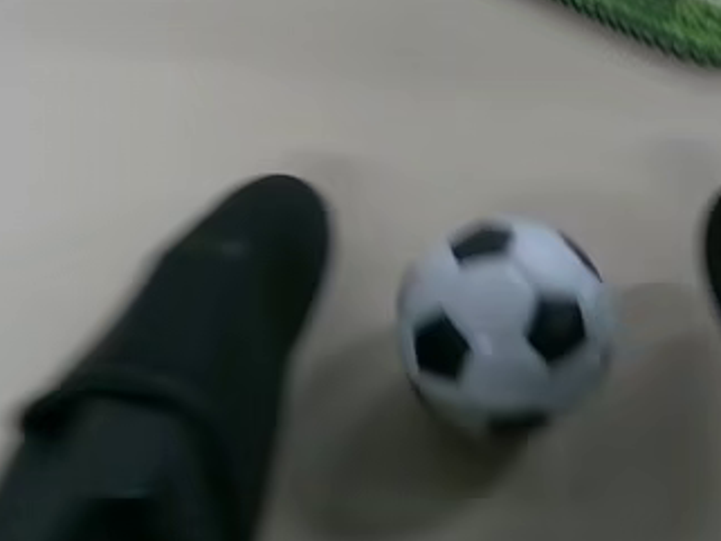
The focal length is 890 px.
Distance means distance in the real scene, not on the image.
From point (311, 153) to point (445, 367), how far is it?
1.51 inches

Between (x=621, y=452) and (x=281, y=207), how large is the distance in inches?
1.74

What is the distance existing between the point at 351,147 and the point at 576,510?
0.055 meters

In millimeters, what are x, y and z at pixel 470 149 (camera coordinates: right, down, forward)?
(15, -16, 118)

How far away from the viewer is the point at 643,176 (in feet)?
0.378

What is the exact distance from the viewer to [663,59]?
0.130 m

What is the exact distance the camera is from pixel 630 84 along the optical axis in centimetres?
12.7

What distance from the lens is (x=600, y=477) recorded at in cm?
9.1

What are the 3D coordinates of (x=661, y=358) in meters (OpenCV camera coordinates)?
(0.033, 0.010, 0.096)

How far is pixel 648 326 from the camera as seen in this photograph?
0.324 ft

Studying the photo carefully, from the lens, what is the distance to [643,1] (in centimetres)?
13.6

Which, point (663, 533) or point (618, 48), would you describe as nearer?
point (663, 533)

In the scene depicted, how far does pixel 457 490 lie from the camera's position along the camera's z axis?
9.2cm

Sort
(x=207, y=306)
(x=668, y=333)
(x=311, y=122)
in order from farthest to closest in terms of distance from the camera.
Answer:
(x=311, y=122) → (x=668, y=333) → (x=207, y=306)

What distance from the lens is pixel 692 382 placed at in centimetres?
9.5

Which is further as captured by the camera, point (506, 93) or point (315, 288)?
point (506, 93)

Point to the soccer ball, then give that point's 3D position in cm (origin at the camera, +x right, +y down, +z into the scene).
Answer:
(504, 324), at (1.5, 0.6, 9.3)
